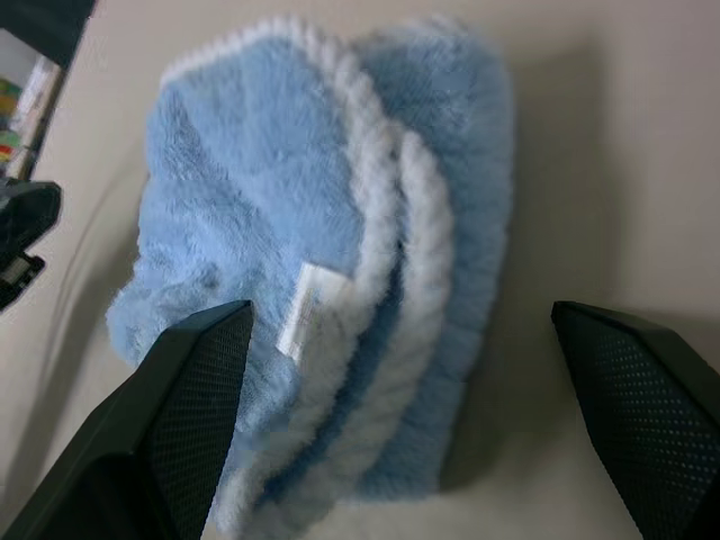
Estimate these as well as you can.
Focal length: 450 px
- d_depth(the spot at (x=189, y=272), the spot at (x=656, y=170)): 5.0 cm
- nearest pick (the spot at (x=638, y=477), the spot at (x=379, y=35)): the spot at (x=638, y=477)
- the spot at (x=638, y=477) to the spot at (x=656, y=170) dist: 6.0 cm
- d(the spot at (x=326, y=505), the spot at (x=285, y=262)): 5.3 cm
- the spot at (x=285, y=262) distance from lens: 10.4 cm
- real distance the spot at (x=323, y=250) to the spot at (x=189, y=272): 6.4 cm
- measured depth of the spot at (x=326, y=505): 8.9 cm
